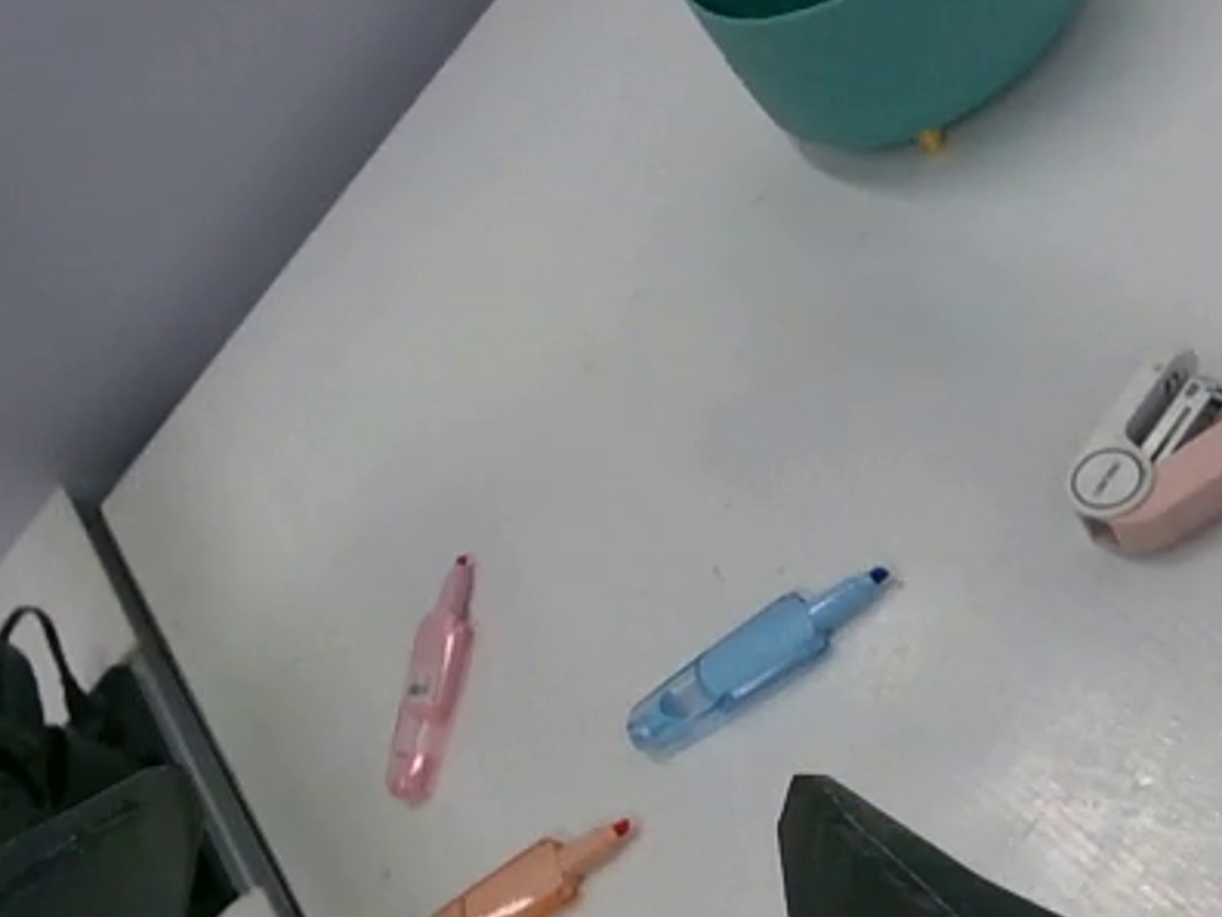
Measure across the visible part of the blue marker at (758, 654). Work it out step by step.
True size ≈ 11.2 cm
Edges: (634, 739), (885, 569)
Apparent size = √((885 - 634)² + (739 - 569)²) = 303 px
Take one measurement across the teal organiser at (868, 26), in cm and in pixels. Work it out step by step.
True size ≈ 13.2 cm
Edges: (708, 29), (1059, 29)
Apparent size = 1059 - 708 = 351 px
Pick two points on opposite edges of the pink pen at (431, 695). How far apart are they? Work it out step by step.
True size ≈ 11.8 cm
Edges: (408, 801), (462, 556)
Apparent size = √((462 - 408)² + (801 - 556)²) = 251 px
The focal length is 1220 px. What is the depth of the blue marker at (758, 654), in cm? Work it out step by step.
Depth = focal length · true size / apparent size = 1220 · 11.2 / 303 = 45.1 cm
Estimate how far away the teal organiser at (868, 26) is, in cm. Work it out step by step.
Depth = focal length · true size / apparent size = 1220 · 13.2 / 351 = 45.9 cm
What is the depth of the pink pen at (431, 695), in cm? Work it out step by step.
Depth = focal length · true size / apparent size = 1220 · 11.8 / 251 = 57.4 cm
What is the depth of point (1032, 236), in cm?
45.3
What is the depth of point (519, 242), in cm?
64.1
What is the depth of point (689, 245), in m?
0.56
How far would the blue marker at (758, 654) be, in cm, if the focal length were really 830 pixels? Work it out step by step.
Depth = focal length · true size / apparent size = 830 · 11.2 / 303 = 30.7 cm
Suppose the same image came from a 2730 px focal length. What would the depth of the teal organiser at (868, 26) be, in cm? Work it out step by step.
Depth = focal length · true size / apparent size = 2730 · 13.2 / 351 = 102.7 cm
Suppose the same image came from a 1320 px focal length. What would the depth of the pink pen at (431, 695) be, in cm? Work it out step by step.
Depth = focal length · true size / apparent size = 1320 · 11.8 / 251 = 62.1 cm
